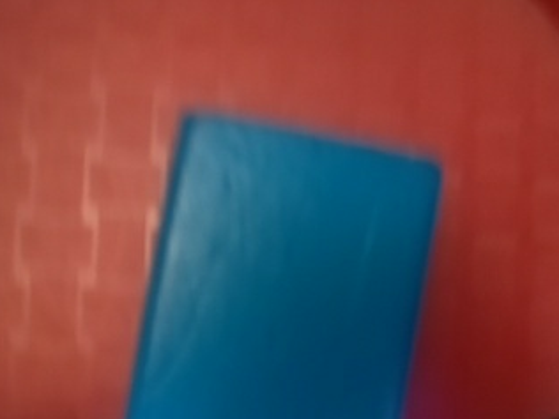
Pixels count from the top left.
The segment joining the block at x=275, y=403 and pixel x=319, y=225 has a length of 0.026 m.
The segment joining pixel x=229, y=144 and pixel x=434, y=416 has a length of 0.055 m.
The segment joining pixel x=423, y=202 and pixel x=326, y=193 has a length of 0.014 m.
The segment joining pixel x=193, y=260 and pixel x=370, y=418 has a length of 0.033 m.
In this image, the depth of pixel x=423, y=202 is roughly 0.084 m.
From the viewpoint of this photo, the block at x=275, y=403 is 0.079 m away.
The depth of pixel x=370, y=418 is 0.079 m.
